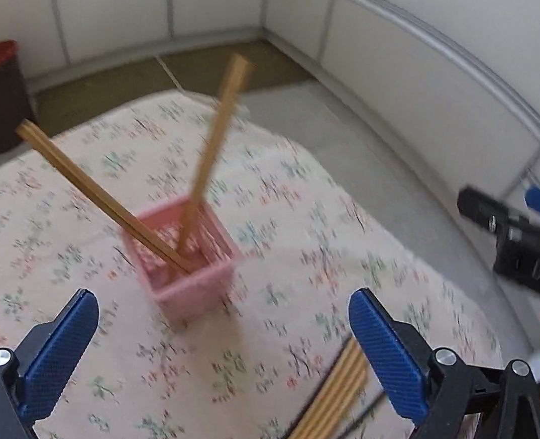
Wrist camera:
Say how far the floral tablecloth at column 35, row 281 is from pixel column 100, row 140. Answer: About 0.226 metres.
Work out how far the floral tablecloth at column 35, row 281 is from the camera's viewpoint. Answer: About 0.277 metres.
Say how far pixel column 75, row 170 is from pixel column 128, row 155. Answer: About 0.226 metres.
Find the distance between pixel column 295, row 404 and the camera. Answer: About 0.262 metres.
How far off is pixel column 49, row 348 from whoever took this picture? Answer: About 0.065 metres.
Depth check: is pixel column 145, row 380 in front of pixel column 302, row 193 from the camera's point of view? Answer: Yes.
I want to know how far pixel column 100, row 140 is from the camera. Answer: About 0.395 metres.
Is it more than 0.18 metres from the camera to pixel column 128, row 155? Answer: Yes.
